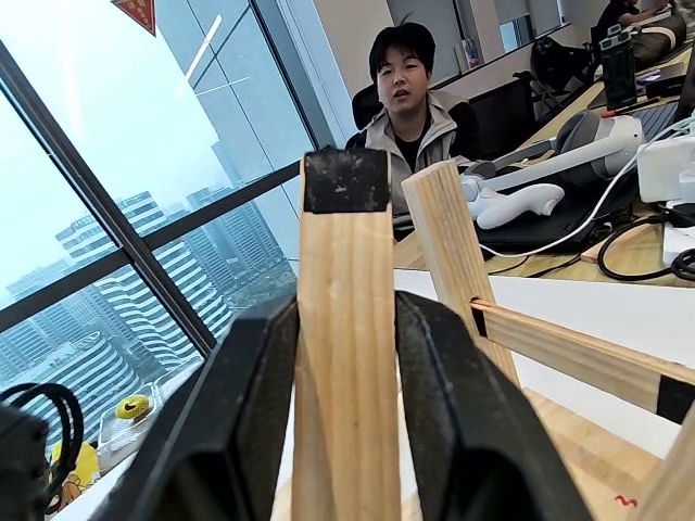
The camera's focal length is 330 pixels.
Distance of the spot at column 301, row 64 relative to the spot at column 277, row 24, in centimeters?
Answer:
The Euclidean distance from the spot at column 277, row 24 to the spot at column 301, row 64 measures 19.2 centimeters.
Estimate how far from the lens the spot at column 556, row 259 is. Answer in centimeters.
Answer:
Seen from the camera, the spot at column 556, row 259 lies at a depth of 47.7 centimeters.
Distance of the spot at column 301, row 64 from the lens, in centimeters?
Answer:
From the viewpoint of this photo, the spot at column 301, row 64 is 158.2 centimeters away.
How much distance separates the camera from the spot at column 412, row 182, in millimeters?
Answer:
The distance between the lens and the spot at column 412, row 182 is 213 millimeters.
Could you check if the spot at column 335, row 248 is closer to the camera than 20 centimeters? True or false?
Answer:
true
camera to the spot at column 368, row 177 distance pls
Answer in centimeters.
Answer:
The camera sees the spot at column 368, row 177 at a depth of 10.4 centimeters.
